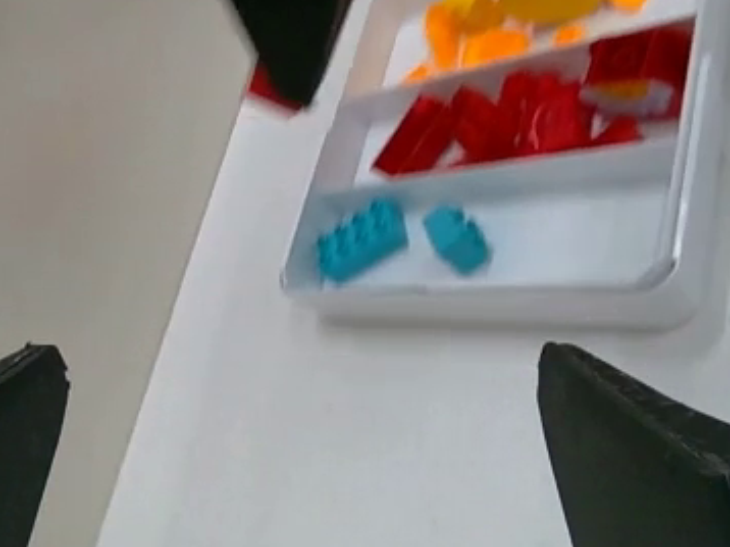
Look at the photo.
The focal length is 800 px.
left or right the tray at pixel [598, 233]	right
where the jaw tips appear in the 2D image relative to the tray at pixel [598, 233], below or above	below
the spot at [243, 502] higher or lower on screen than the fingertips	lower
